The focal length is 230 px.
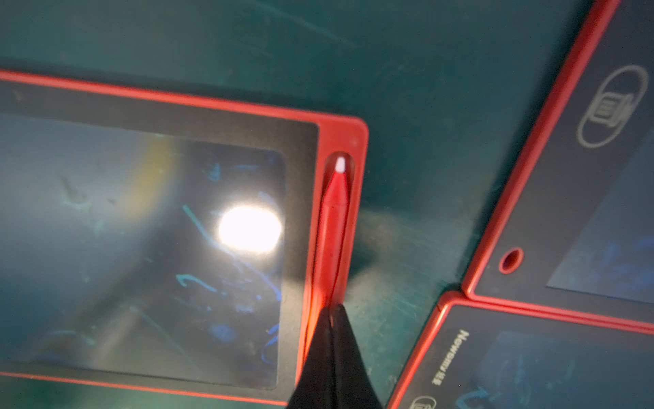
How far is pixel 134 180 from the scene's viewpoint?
0.254 feet

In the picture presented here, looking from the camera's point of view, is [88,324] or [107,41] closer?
[107,41]

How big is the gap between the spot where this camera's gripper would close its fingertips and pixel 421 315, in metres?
0.038

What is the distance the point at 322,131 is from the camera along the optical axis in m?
0.071

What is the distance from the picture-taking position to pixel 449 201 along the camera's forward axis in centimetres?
8.1

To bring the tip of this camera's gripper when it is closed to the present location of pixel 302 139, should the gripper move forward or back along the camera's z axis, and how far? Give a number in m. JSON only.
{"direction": "back", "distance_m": 0.023}

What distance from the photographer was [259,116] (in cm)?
6.9

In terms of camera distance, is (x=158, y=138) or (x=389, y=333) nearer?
(x=158, y=138)

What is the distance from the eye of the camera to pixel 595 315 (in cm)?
9.8

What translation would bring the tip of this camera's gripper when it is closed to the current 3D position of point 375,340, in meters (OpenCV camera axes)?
(0.018, 0.014, 0.014)

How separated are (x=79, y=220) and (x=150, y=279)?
0.031 m

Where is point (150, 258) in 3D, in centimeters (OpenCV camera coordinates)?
(-6.9, 2.4, 8.9)

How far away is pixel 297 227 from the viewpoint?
3.26 inches

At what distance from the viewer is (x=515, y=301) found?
0.094 m

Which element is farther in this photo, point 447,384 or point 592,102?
point 447,384

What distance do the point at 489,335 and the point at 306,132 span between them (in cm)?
11.5

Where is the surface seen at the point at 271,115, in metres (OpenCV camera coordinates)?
(-0.017, -0.022, 0.069)

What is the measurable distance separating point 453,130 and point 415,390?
122 millimetres

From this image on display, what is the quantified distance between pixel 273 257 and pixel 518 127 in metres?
0.093

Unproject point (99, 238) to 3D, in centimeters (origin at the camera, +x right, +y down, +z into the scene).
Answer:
(-8.6, 1.6, 8.6)

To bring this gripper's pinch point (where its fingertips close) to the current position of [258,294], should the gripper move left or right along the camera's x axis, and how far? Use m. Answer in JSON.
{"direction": "left", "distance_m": 0.033}

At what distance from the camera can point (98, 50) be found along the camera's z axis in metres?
0.065

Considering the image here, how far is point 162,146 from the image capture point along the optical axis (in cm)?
7.3

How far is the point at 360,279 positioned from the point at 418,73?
73 mm
